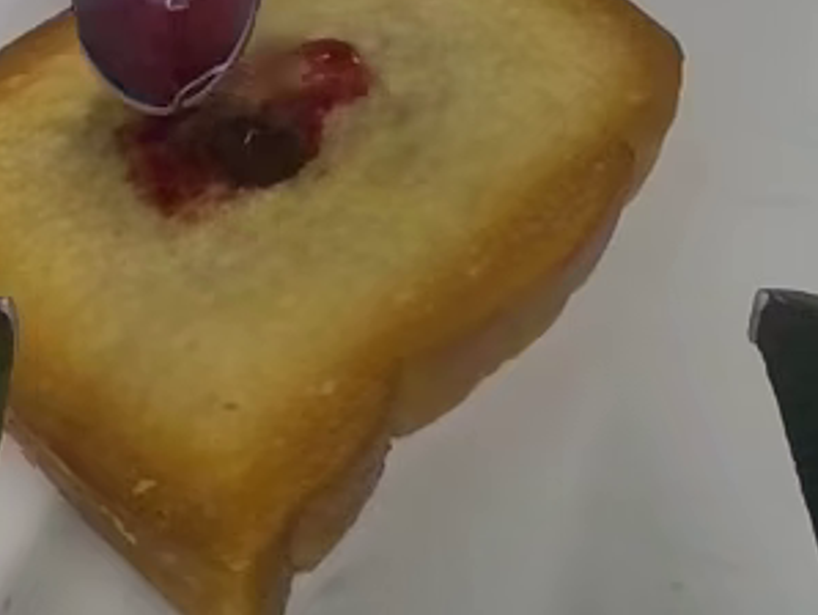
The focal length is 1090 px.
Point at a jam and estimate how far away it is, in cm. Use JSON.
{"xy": [253, 135], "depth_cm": 18.1}
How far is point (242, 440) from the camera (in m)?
0.142
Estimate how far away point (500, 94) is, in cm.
18.4
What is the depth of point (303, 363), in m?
0.150
